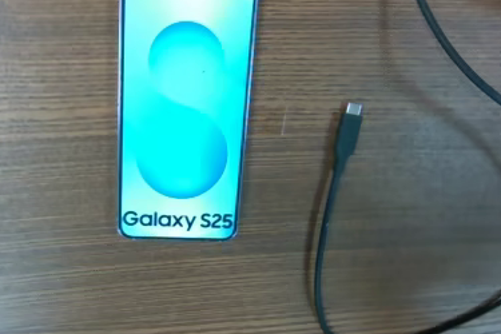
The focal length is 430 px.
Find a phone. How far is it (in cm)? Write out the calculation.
Location: (187, 6)
Endpoints: (119, 99), (247, 107)
Size in pixels = √((247 - 119)² + (107 - 99)²) = 128 px
Real size ≈ 7.0 cm
Depth = focal length · real size / size in pixels = 430 · 7.0 / 128 = 23.5 cm
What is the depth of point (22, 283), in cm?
26.2
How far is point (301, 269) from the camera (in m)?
0.281
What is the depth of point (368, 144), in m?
0.264
